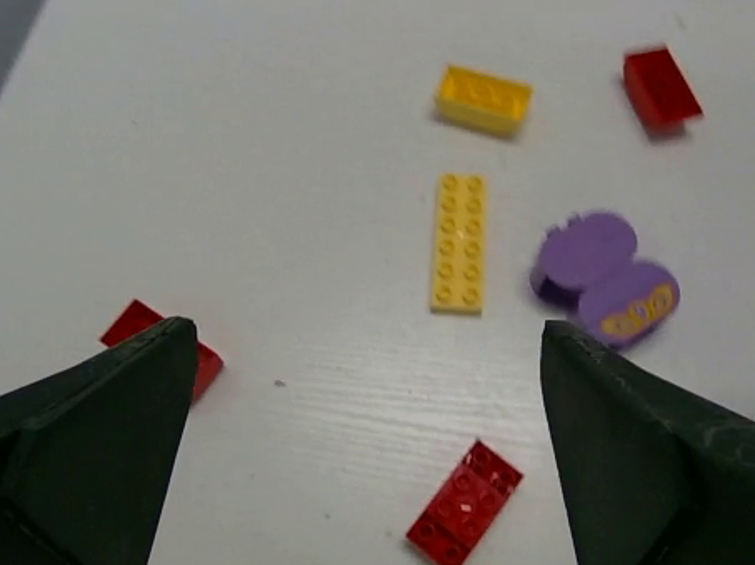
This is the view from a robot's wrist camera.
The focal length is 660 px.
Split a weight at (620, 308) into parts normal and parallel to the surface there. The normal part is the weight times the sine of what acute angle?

90 degrees

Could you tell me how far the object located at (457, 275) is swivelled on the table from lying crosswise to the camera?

84 degrees

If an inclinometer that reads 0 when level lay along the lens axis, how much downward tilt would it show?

66 degrees

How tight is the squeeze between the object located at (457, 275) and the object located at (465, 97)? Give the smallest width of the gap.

0.039 metres

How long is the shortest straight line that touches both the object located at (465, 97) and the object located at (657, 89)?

0.069 metres

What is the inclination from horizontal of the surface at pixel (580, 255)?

1 degree

